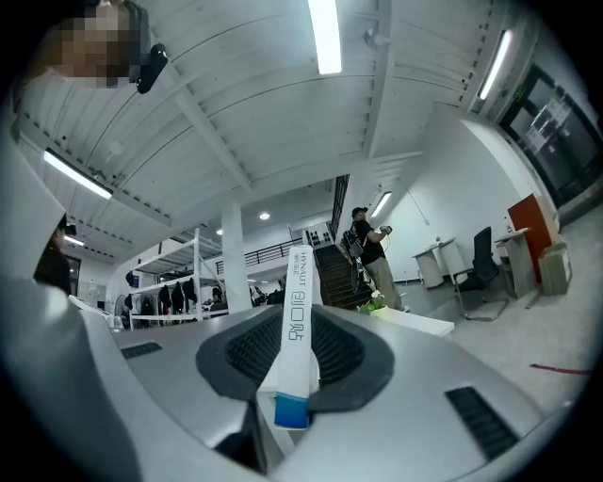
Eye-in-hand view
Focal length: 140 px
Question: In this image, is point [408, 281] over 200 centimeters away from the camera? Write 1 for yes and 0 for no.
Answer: 1

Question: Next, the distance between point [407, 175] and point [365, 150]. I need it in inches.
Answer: About 59.9 inches.

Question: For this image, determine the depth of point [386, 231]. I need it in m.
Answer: Close to 1.727 meters.

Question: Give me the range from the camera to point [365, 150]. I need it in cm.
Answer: I'd say 200.5 centimeters.

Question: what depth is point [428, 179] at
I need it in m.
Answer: 2.112 meters.

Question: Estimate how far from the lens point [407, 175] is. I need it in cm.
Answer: Depth: 264.6 centimeters.

